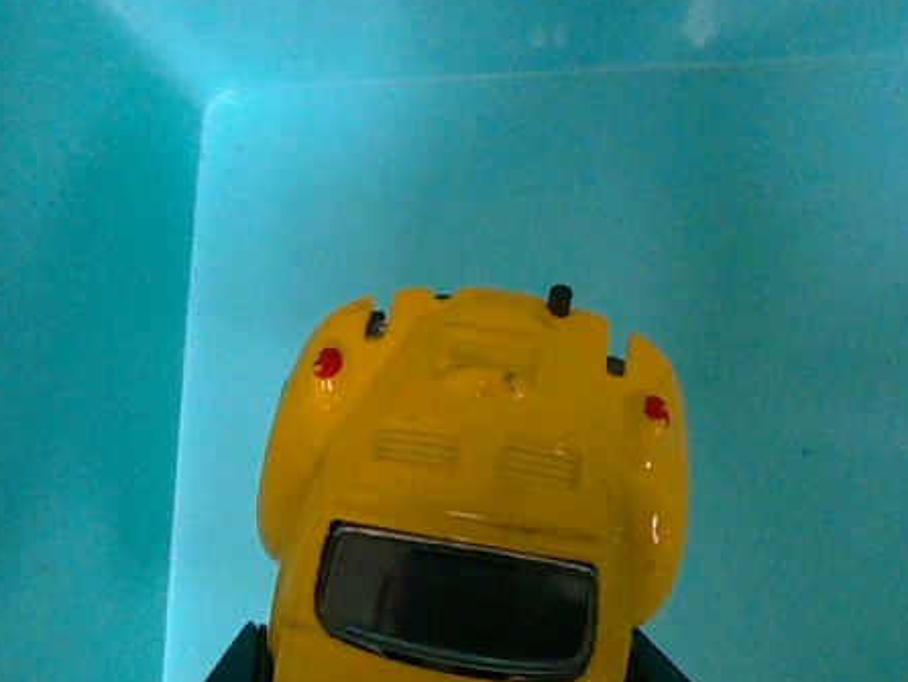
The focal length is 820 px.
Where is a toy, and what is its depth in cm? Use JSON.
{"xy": [475, 481], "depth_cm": 7.8}
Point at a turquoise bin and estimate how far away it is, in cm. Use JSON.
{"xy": [139, 165], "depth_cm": 18.3}
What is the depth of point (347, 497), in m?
0.079
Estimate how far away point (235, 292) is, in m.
0.211
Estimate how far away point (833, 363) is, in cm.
17.5
